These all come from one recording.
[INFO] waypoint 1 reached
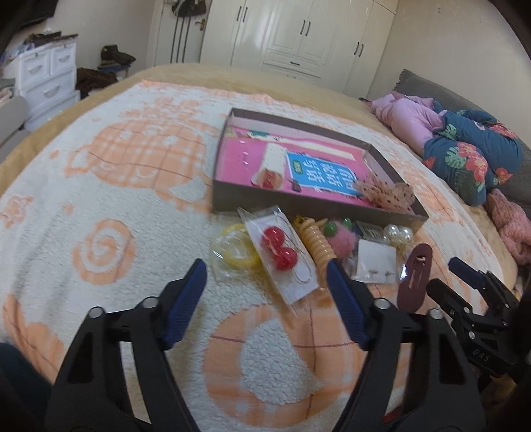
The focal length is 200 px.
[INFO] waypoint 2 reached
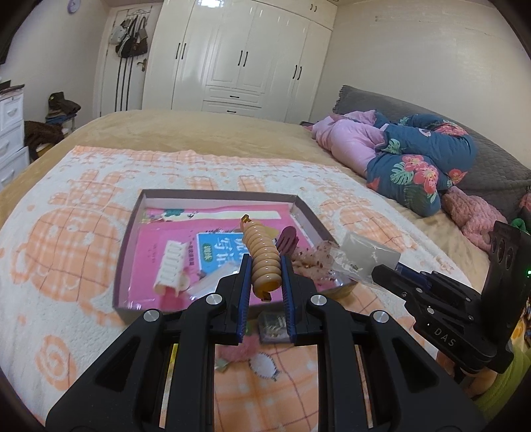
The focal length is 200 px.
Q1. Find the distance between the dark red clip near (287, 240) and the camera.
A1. 309 mm

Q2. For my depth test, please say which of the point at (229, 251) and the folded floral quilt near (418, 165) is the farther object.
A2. the folded floral quilt near (418, 165)

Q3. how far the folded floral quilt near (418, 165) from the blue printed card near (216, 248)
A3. 729 mm

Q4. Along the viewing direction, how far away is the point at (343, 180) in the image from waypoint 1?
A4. 299 mm

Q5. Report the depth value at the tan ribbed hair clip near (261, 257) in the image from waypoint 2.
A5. 115 mm

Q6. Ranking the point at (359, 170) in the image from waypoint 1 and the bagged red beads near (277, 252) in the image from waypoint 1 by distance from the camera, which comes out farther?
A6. the point at (359, 170) in the image from waypoint 1

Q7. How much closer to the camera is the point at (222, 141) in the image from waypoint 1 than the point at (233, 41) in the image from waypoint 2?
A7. 1629 mm

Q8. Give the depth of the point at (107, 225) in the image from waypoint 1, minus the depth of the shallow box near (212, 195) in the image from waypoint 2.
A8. -213 mm

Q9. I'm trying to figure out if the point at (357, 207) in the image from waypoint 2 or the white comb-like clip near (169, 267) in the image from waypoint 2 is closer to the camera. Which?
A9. the white comb-like clip near (169, 267) in the image from waypoint 2

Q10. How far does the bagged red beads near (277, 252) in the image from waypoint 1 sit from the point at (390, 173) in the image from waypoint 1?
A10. 311 mm

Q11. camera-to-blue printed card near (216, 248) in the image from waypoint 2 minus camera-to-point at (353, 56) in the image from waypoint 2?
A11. -1558 mm

